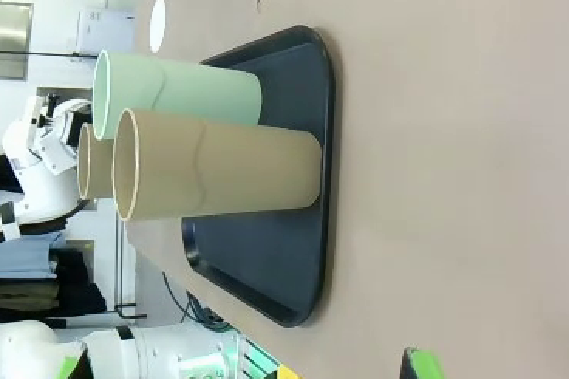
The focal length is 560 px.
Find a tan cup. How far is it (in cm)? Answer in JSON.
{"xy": [180, 164], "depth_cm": 39.1}
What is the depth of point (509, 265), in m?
0.28
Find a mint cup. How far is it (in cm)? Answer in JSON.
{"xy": [129, 82], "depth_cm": 48.3}
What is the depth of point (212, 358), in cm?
97.0
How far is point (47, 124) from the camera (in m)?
0.80
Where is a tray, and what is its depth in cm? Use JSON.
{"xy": [266, 257], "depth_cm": 54.4}
